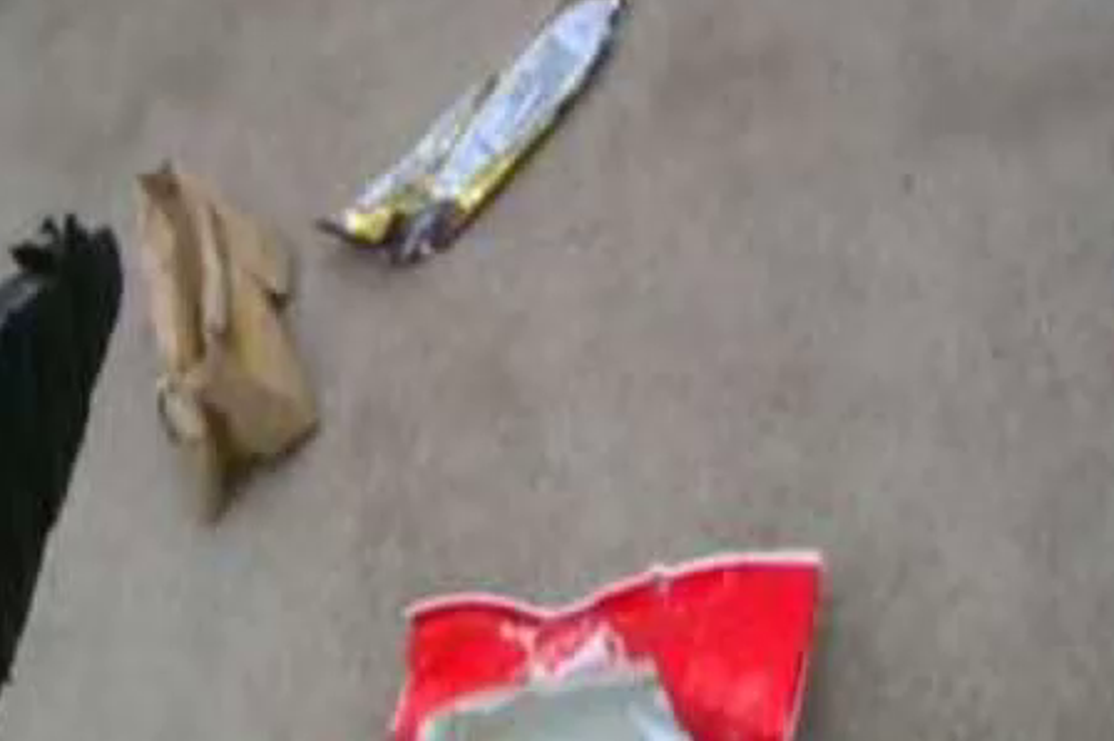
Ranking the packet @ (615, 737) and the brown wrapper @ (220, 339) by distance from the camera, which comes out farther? Looks like the brown wrapper.
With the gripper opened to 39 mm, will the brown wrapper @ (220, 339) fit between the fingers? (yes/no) no
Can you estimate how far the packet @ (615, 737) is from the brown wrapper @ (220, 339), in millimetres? It's about 294 mm.
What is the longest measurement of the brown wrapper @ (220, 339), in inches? It's about 6.0 in long.
